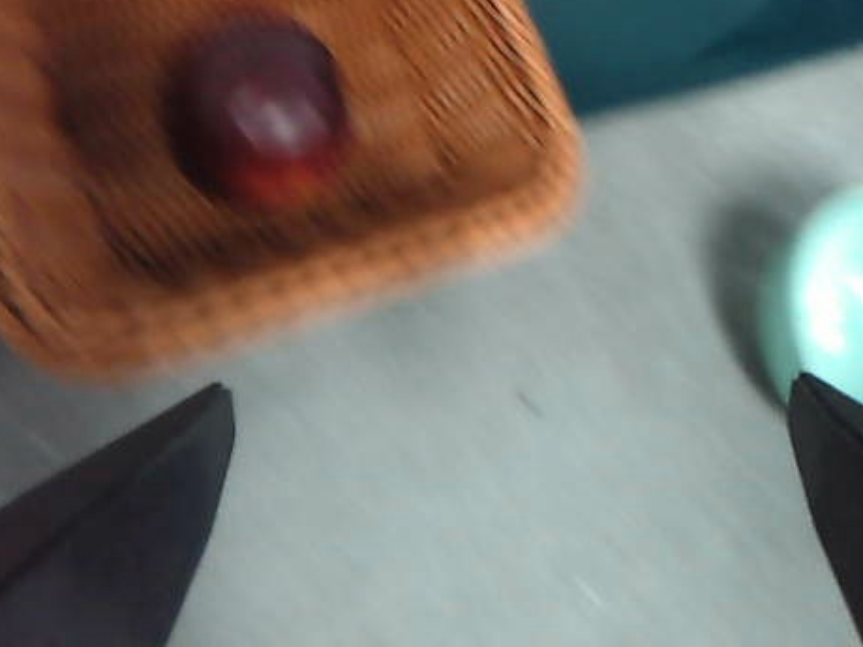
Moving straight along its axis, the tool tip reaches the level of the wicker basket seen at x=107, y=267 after 16.0 centimeters.
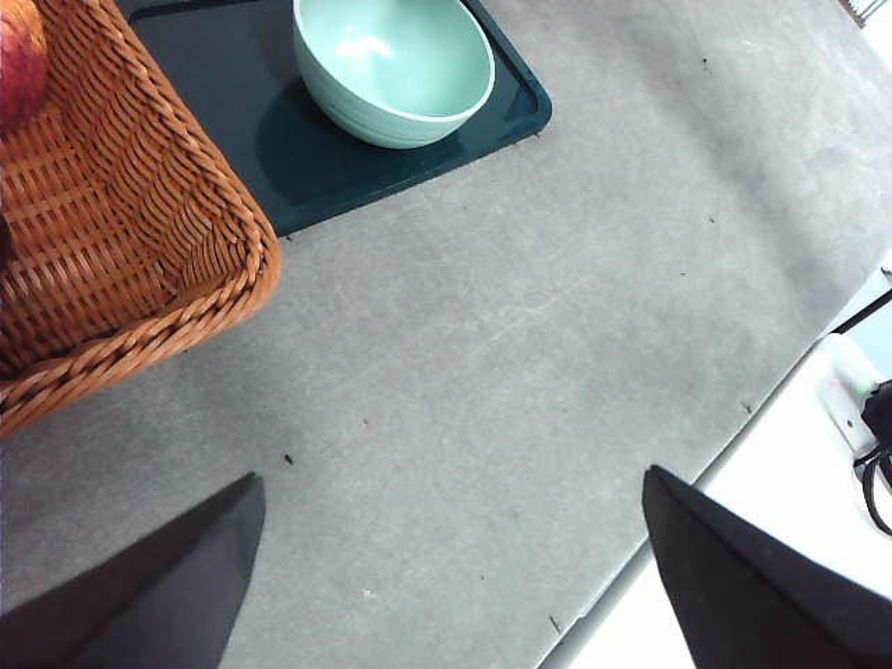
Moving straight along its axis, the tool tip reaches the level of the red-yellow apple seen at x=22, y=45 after 17.4 centimeters.
